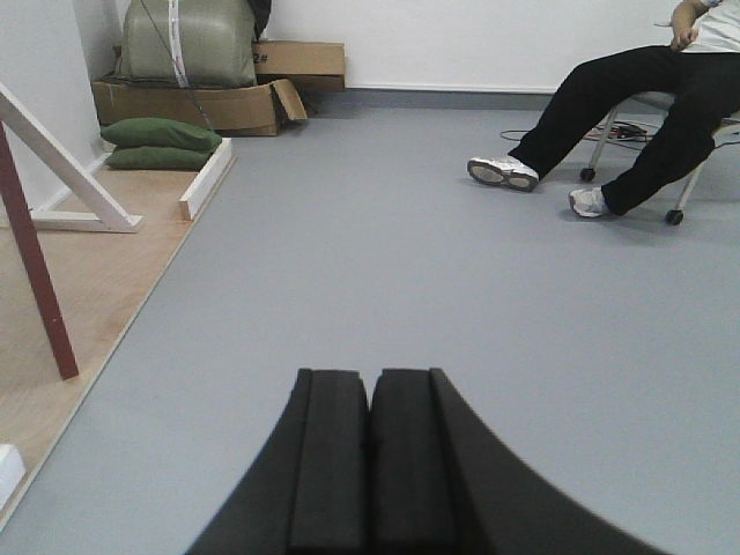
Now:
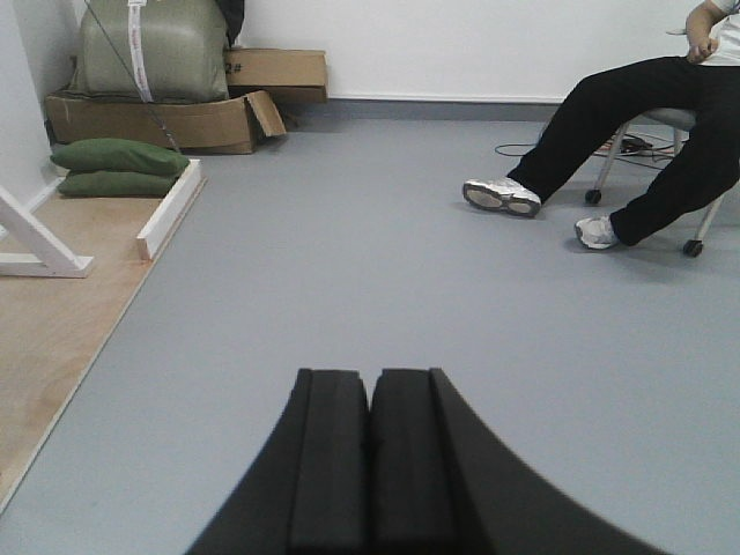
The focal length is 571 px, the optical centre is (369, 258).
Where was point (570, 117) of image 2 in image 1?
[565, 100]
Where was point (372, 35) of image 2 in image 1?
[388, 29]
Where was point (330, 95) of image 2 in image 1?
[348, 84]
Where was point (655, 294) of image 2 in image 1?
[636, 254]
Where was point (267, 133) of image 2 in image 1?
[290, 117]
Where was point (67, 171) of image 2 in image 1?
[114, 146]
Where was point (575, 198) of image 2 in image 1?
[570, 176]
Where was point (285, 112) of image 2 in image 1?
[306, 100]
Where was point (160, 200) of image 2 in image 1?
[196, 172]
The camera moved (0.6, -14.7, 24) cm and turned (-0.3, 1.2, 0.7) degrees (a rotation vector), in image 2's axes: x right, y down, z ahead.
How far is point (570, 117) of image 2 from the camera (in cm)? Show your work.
In image 1: (565, 100)
Lens distortion: small
With the camera's turn undone = (565, 100) rotated by (0.3, -1.2, -0.7) degrees = (550, 96)
Parallax in y = 96 - 117 = -21 px
Pixels from centre = 96 - 258 = -162 px
Depth = (focal length * move down - pixels from centre * move ahead) / parallax = (571 * (-14.7) - (-162) * 24) / (-21) = (-8393.7 - (-3888)) / (-21) = -4505.7 / (-21) = 214.6 cm
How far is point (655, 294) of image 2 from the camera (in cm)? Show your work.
In image 1: (636, 254)
Lens distortion: small
With the camera's turn undone = (636, 254) rotated by (0.3, -1.2, -0.7) degrees = (621, 248)
Parallax in y = 248 - 294 = -46 px
Pixels from centre = 248 - 258 = -10 px
Depth = (focal length * move down - pixels from centre * move ahead) / parallax = (571 * (-14.7) - (-10) * 24) / (-46) = (-8393.7 - (-240)) / (-46) = -8153.7 / (-46) = 177.3 cm
